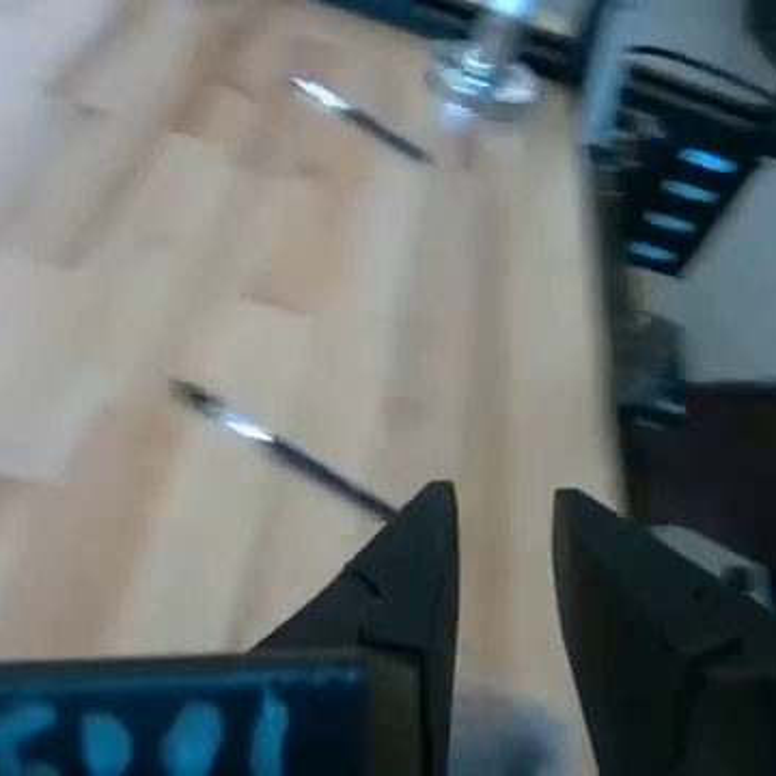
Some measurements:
[request] Which way should the end effector shift to line up with the brush seen at x=283, y=449, left or right? Reply in plain English.
[reply] With respect to the fingers, the brush seen at x=283, y=449 is located on the left.
[request] How far to go forward till I'm level with the brush seen at x=283, y=449? Reply in plain English.
[reply] Only counting the approach direction, the brush seen at x=283, y=449 is forward of the fingertip plane by 21.6 centimetres.
